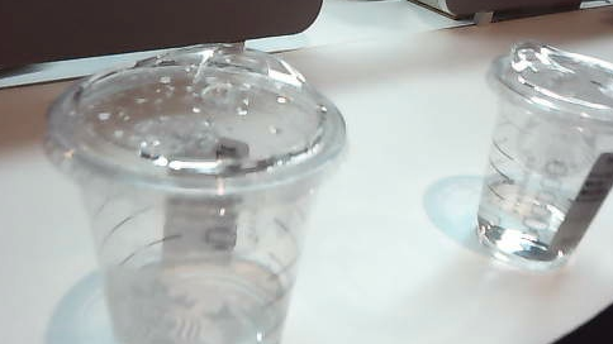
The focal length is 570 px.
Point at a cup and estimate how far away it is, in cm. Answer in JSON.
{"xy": [574, 115], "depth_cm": 28.2}
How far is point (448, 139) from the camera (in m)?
0.48
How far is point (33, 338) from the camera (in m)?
0.26
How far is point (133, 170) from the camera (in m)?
0.17
